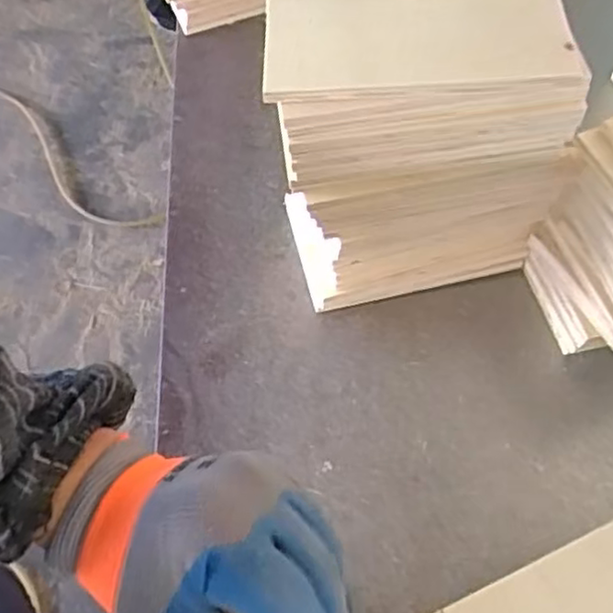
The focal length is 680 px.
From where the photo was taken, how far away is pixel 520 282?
0.620m

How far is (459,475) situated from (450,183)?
218mm

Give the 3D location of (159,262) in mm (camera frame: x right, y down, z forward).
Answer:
(-329, -97, 1510)

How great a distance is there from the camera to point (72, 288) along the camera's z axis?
4.891 ft

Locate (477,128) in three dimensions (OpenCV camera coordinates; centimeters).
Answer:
(10.7, -11.2, 43.1)

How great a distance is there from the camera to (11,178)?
1639 mm

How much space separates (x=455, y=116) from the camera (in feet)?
1.372

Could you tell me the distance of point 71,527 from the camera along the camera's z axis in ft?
1.002

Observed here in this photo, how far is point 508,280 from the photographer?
2.039ft

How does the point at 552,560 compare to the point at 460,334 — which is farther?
the point at 460,334

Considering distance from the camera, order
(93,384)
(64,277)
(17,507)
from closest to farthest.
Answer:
(17,507) → (93,384) → (64,277)

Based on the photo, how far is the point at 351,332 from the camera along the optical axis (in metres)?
0.583

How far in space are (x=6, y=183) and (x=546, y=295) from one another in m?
1.435

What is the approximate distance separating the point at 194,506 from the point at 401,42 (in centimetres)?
29.2

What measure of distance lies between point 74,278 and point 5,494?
1.268 m

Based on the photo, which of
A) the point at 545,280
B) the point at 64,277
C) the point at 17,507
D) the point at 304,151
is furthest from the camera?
the point at 64,277

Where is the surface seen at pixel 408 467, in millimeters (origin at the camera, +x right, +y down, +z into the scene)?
(77, 122, 529)

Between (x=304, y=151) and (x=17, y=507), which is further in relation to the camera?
(x=304, y=151)

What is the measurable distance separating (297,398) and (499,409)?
0.160m

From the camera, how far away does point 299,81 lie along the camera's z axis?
403 mm

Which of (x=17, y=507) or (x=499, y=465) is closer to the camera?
(x=17, y=507)

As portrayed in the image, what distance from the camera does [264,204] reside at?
64.5 centimetres

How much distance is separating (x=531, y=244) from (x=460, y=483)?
0.206 meters
